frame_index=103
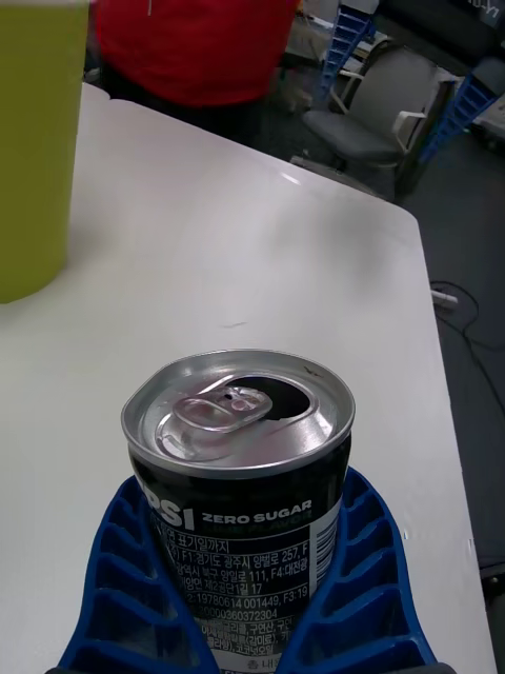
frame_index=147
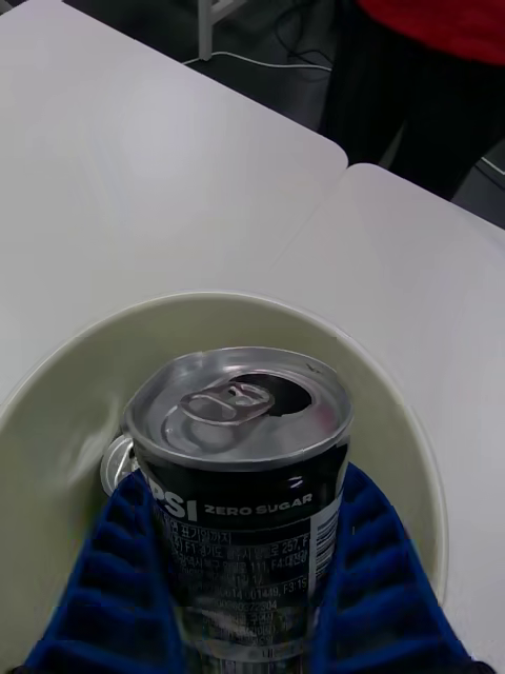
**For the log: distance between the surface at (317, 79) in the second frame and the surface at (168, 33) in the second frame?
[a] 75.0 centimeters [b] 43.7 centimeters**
a

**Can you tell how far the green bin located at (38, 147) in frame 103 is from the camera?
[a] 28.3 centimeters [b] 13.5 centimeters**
a

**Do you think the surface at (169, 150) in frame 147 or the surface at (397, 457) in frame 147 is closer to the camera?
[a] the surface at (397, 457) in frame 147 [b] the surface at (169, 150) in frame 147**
a

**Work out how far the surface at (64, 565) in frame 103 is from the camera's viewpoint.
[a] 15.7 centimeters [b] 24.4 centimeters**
b

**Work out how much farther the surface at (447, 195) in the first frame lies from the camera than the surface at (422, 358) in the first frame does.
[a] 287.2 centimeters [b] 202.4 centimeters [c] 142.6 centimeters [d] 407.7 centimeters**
a

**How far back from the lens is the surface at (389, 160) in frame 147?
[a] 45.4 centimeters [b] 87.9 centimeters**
b

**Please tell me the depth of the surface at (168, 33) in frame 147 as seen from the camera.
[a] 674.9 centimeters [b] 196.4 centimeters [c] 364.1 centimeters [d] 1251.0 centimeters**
b

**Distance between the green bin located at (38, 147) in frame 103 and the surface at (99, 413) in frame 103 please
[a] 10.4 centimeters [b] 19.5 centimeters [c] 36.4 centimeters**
b

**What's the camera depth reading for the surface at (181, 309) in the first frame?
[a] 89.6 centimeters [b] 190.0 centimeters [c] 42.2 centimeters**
c

